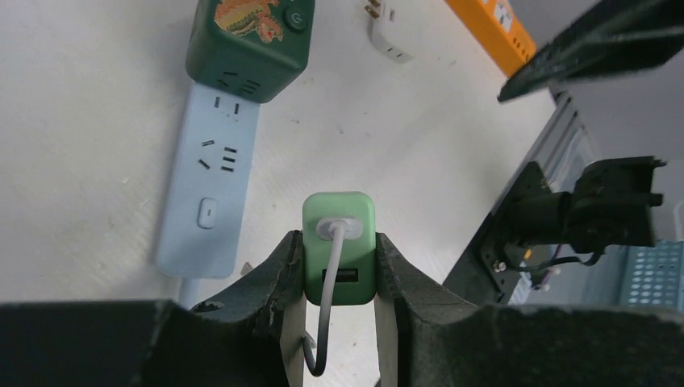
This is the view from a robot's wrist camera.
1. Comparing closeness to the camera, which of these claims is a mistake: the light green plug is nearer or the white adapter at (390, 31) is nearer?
the white adapter is nearer
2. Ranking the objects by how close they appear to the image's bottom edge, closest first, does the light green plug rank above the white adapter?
yes
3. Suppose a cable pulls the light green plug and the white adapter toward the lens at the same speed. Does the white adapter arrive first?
no
